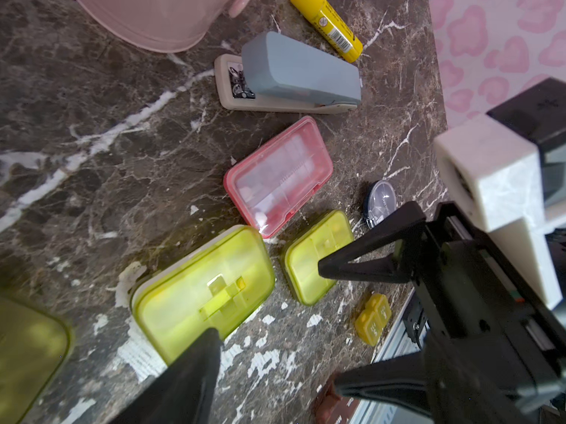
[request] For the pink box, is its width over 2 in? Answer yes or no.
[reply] yes
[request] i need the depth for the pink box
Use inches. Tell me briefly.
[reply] The pink box is at a depth of 9.1 in.
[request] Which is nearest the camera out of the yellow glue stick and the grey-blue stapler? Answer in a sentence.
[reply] Looking at the yellow glue stick and the grey-blue stapler, the camera sits closer to the grey-blue stapler.
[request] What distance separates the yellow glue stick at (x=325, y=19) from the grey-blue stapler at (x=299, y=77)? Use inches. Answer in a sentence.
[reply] The straight-line distance between the yellow glue stick and the grey-blue stapler is 4.8 in.
